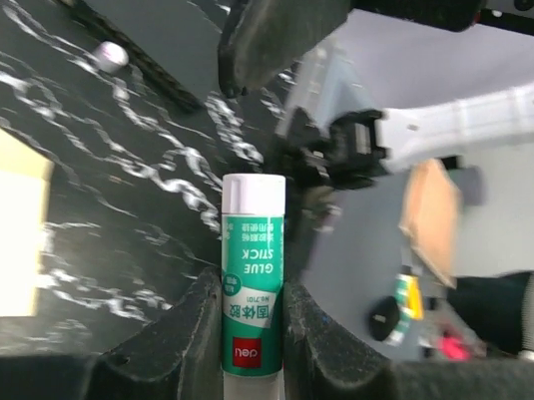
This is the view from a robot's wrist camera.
Q: Longest visible extent of the small white cap at (253, 192), in cm?
A: 1.9 centimeters.
Q: teleop here, will the small white cap at (253, 192) fit between the pads at 3 centimeters open?
A: Yep.
Q: The small white cap at (253, 192) — depth, in cm?
A: 12.6 centimeters.
